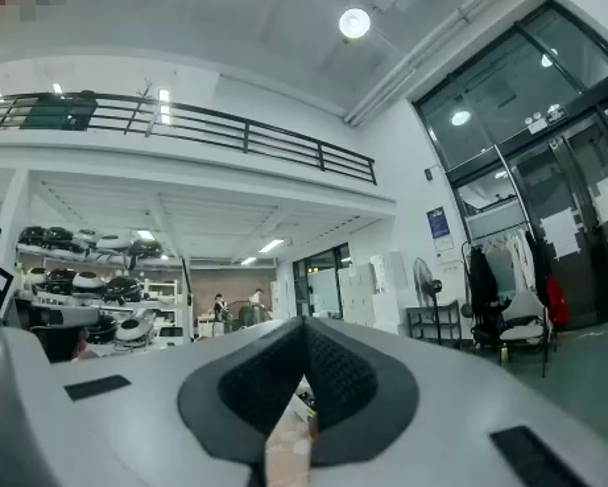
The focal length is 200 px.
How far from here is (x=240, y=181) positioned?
7.438ft

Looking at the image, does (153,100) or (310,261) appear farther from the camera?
(310,261)

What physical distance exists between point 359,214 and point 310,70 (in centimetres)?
367.6

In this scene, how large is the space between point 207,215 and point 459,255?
429.4 centimetres

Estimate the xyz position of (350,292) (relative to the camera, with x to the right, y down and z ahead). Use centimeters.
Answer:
(95.6, 102.7, 409.3)

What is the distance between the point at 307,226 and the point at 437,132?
3443mm

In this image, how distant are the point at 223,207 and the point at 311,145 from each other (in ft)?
6.405

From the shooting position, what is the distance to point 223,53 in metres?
2.671

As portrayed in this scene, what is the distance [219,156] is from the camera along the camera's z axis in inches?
83.04

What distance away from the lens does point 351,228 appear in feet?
15.027

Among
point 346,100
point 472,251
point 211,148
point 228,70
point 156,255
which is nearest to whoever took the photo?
point 156,255

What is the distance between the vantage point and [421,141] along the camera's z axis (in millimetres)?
3127

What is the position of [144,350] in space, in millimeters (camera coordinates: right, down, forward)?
(-1532, 1084, 1547)

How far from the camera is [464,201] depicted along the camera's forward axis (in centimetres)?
281.0

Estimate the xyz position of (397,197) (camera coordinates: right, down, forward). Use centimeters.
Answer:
(184.8, -87.8, 362.1)

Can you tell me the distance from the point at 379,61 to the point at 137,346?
666.9cm

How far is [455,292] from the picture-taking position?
2646mm

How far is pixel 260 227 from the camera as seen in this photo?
13.913ft

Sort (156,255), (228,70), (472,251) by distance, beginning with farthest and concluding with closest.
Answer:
(228,70), (472,251), (156,255)

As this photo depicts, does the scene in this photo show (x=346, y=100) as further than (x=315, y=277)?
No

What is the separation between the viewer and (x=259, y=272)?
7.502 m

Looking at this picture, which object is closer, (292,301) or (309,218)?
(309,218)

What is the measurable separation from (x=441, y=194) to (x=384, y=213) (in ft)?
3.432
